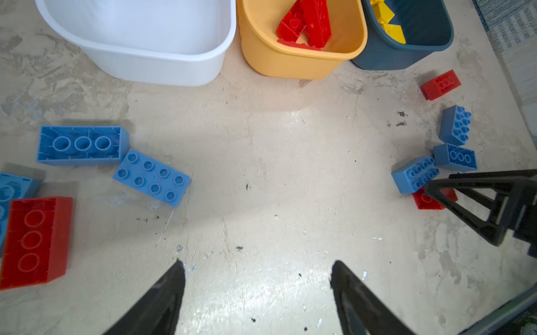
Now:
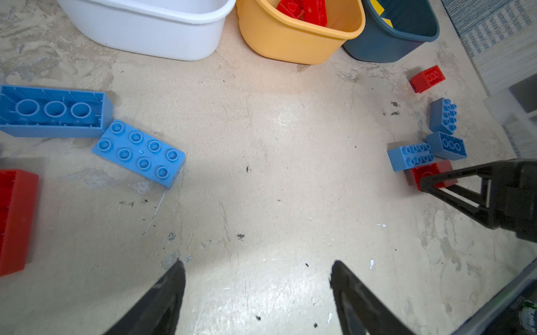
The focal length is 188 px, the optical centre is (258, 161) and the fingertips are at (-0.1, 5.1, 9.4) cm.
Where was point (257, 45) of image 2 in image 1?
[258, 66]
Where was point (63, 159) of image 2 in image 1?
[91, 183]
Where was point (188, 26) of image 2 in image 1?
[191, 63]
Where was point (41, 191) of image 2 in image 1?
[75, 210]
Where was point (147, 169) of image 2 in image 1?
[157, 193]
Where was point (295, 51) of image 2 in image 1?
[295, 73]
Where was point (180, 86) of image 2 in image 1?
[186, 111]
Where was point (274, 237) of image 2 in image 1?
[270, 249]
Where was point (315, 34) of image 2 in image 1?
[313, 58]
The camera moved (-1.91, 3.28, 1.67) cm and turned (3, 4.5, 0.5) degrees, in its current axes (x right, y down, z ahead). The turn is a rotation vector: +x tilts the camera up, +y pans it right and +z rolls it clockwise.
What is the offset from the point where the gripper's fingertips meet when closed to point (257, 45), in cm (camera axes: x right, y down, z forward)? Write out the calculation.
Same point in image 1: (258, 66)
Lens distortion: small
Without the rotation = (258, 66) rotated by (-3, -4.5, -0.5) degrees = (243, 78)
Disparity in y = 78 − 45 = 33 px
Pixels from centre = 78 − 161 = -83 px
Depth = (focal length × move down − pixels from centre × move ahead) / disparity = (188 × 3.28 − (-83) × 1.67) / 33 = (616.64 − (-138.61)) / 33 = 755.25 / 33 = 22.9 cm
Right of the camera ≈ -0.1 cm
Down from the camera ≈ -13.3 cm
Offset = (right, down, depth) − fingertips = (-0.1, -13.3, 22.9) − (-0.1, 5.1, 9.4) = (0.0, -18.4, 13.5) cm
Is that point where the fingertips would close? no
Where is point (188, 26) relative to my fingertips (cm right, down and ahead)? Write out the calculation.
Same point in image 1: (191, 63)
Lens distortion: small
Without the rotation = (191, 63) rotated by (-3, -4.5, -0.5) degrees = (175, 73)
Disparity in y = 73 − 26 = 47 px
Pixels from centre = 73 − 161 = -88 px
Depth = (focal length × move down − pixels from centre × move ahead) / disparity = (188 × 3.28 − (-88) × 1.67) / 47 = (616.64 − (-146.96)) / 47 = 763.6 / 47 = 16.2 cm
Right of the camera ≈ -6.0 cm
Down from the camera ≈ -10.9 cm
Offset = (right, down, depth) − fingertips = (-6.0, -10.9, 16.2) − (-0.1, 5.1, 9.4) = (-5.9, -16.0, 6.8) cm
Is that point where the fingertips would close? no
